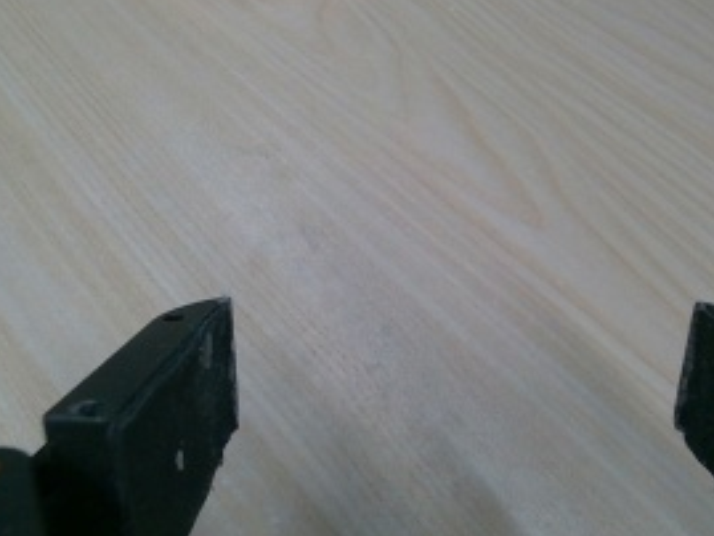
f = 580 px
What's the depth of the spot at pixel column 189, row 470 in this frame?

Roughly 7.8 cm.

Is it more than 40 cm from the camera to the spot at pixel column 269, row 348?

No

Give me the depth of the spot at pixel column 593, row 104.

20.7 cm or so.

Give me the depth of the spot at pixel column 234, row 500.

It's about 12.6 cm away.

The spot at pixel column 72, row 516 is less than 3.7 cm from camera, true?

No

